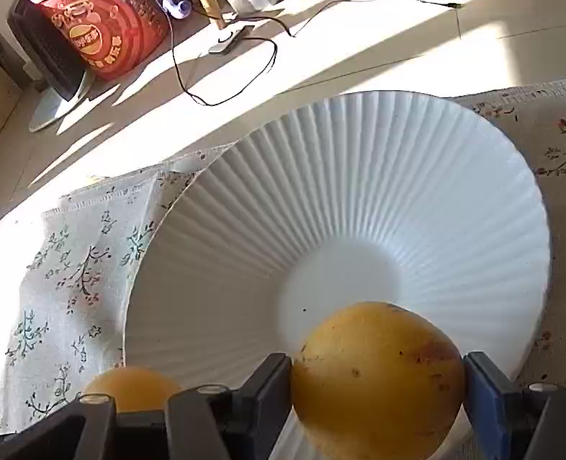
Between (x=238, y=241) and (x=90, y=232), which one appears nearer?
(x=238, y=241)

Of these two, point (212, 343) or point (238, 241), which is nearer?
point (212, 343)

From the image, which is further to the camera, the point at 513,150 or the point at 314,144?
the point at 314,144

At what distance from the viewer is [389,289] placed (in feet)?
0.814

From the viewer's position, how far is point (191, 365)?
0.838 feet

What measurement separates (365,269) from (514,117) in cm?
11.9

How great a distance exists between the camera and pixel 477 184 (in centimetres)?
22.5

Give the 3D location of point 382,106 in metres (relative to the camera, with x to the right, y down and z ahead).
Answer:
(0.050, -0.065, 0.272)

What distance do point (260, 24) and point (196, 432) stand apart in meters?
1.176

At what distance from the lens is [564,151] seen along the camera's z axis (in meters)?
0.246

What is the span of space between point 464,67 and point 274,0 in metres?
0.564

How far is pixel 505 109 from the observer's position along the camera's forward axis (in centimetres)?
27.7

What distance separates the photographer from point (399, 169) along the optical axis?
263 mm

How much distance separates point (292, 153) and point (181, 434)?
0.228 metres

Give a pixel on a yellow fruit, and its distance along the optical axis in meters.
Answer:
[379, 394], 0.114 meters

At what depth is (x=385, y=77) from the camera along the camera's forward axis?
850 mm

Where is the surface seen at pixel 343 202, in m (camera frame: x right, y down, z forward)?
(0.032, -0.014, 0.279)

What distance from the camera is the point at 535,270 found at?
180 millimetres
